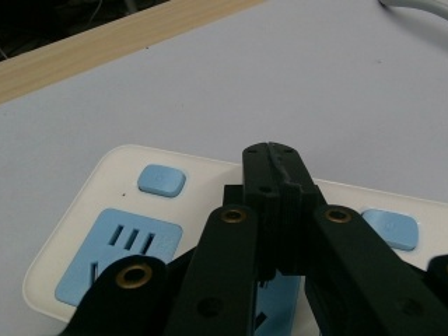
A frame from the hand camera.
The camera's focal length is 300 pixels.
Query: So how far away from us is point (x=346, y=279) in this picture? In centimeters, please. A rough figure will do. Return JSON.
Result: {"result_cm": 5}
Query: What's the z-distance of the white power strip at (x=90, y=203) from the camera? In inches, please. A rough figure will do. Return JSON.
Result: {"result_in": 5}
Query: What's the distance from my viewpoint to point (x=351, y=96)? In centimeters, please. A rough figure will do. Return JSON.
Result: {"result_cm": 17}
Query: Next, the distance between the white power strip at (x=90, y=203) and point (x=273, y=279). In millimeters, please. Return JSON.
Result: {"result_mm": 79}
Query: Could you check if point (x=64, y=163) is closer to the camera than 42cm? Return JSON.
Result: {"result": true}
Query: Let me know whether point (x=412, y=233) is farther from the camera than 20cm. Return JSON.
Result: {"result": false}
